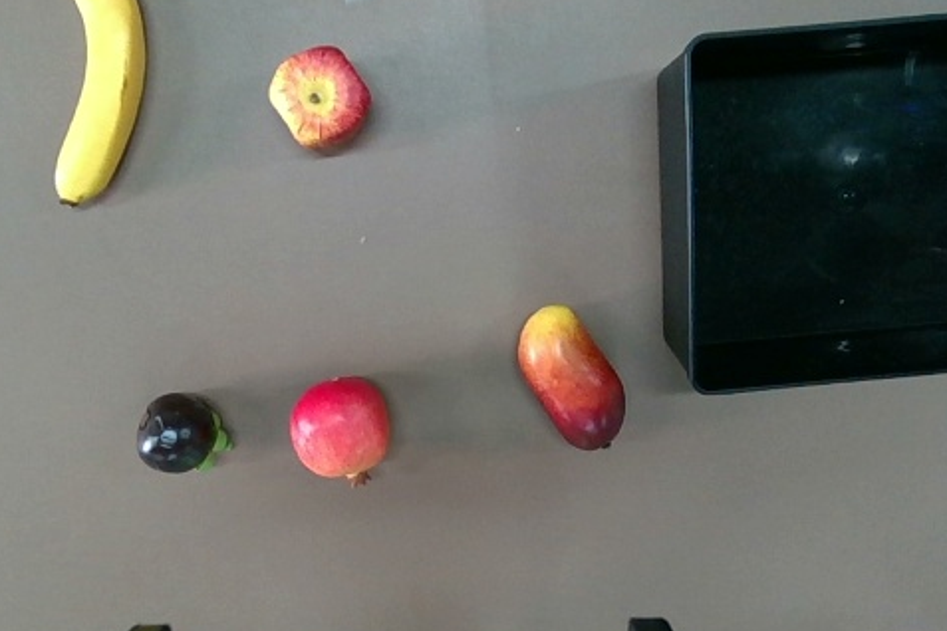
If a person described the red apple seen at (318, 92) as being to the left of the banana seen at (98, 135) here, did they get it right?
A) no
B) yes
A
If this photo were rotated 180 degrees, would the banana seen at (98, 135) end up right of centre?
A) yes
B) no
A
